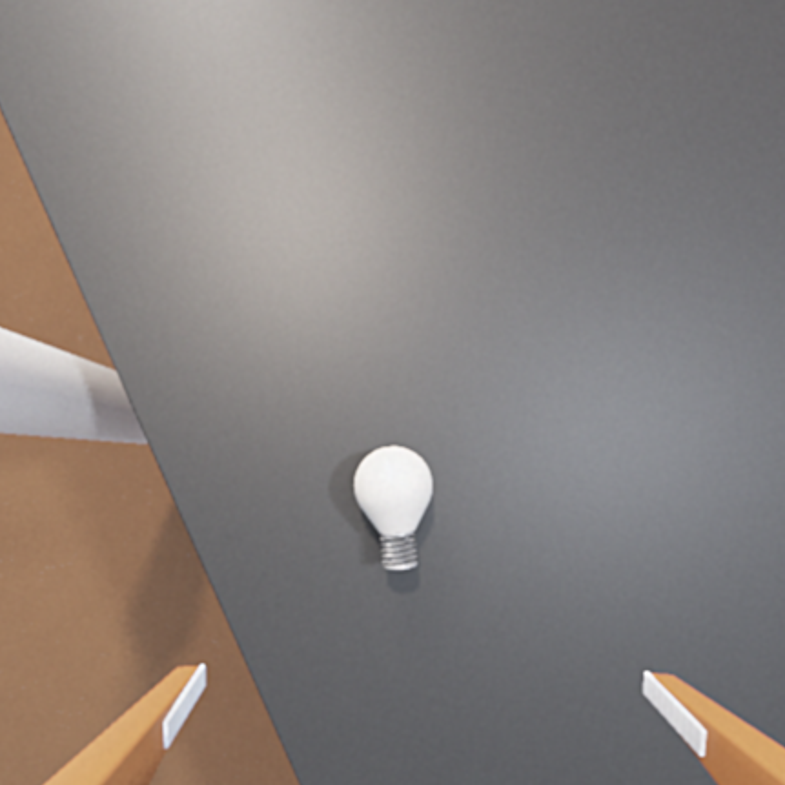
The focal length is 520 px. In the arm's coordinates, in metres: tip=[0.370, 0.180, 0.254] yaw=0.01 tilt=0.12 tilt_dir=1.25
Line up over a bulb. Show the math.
Bulb: at (394, 499)
Going straight down, the gripper lands at: (374, 520)
Offset right in the picture ≈ 0.012 m
Offset up in the picture ≈ 0.016 m
Picture right, in the arm's axes = (cos(yaw), sin(yaw)) = (cos(0.01), sin(0.01)) = (1.000, 0.010)
Picture up, in the arm's axes = (-sin(yaw), cos(yaw)) = (-0.010, 1.000)
Move = offset right · picture right + offset up · picture up = 0.012 · (1.000, 0.010) + 0.016 · (-0.010, 1.000) = (0.012, 0.016) m
Goal = tip + move = (0.370, 0.180) + (0.012, 0.016) = (0.382, 0.196) m
Length of the move = √(0.012² + 0.016²) = 0.02000 m
Lined up already (within 0.02 m)? 0.02000 ≥ 0.02, so no
